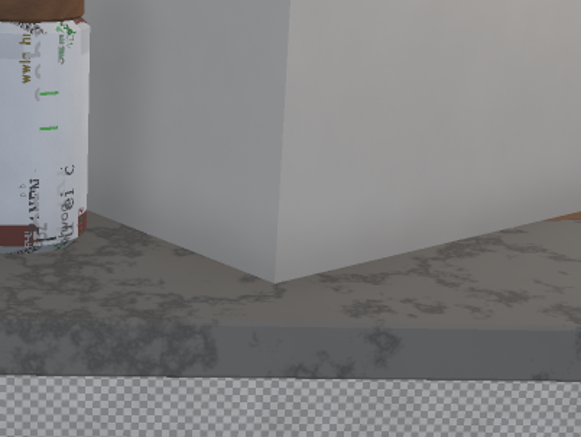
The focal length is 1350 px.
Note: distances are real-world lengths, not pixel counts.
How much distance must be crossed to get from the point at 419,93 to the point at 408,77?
0.047 feet

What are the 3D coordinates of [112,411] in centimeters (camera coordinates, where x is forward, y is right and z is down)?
(160.0, -21.2, 22.9)

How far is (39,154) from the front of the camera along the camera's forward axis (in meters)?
0.72

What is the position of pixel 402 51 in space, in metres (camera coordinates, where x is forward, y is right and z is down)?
(0.736, 0.061, -0.090)

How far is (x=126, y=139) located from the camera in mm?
787

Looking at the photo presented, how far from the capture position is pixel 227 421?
5.322ft

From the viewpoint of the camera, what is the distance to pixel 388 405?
64.65 inches

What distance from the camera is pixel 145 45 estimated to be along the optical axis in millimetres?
761

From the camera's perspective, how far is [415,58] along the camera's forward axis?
2.443 feet

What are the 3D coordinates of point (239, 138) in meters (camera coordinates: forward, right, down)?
(0.713, -0.027, -0.042)

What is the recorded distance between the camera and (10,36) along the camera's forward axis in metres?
0.69

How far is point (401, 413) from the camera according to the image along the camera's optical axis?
1.65 metres

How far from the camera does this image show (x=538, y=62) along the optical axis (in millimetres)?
823
